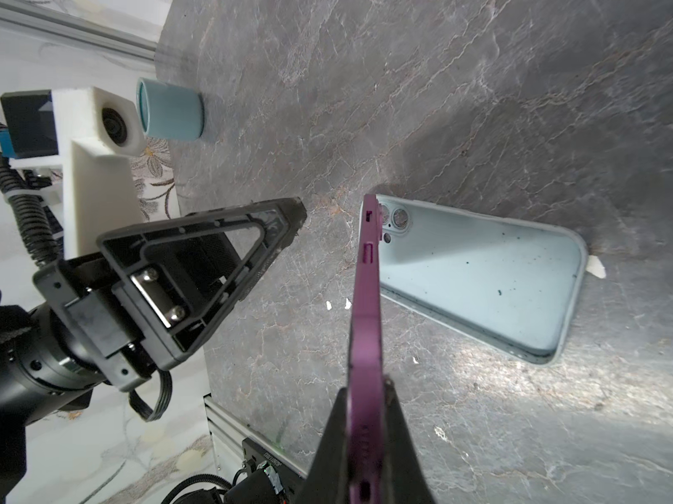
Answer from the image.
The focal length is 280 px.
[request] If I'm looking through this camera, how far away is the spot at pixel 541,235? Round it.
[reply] 15 centimetres
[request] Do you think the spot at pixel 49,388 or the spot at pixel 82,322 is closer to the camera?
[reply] The spot at pixel 82,322
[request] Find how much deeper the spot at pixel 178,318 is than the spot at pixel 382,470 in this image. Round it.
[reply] 8 centimetres
